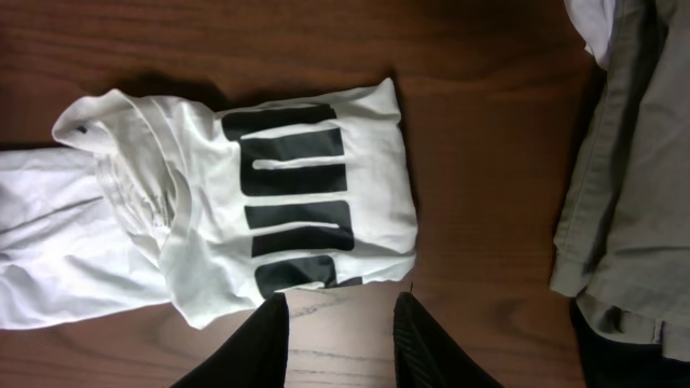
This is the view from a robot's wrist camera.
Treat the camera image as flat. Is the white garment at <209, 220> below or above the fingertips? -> above
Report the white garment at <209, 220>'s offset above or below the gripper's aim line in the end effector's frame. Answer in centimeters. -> down: 6.9 centimeters
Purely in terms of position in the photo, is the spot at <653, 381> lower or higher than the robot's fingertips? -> lower
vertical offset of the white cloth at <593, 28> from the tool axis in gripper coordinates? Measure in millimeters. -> up: 75 millimeters
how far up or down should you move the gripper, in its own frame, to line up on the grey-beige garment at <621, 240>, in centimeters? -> down: 7.2 centimeters
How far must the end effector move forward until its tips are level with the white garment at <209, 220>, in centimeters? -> 17.9 centimeters
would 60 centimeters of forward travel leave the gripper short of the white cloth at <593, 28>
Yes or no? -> no
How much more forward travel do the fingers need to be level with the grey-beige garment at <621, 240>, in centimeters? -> 15.5 centimeters
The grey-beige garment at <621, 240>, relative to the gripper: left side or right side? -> right
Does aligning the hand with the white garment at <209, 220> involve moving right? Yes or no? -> no
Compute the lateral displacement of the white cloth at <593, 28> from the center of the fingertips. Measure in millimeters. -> right: 198 millimeters
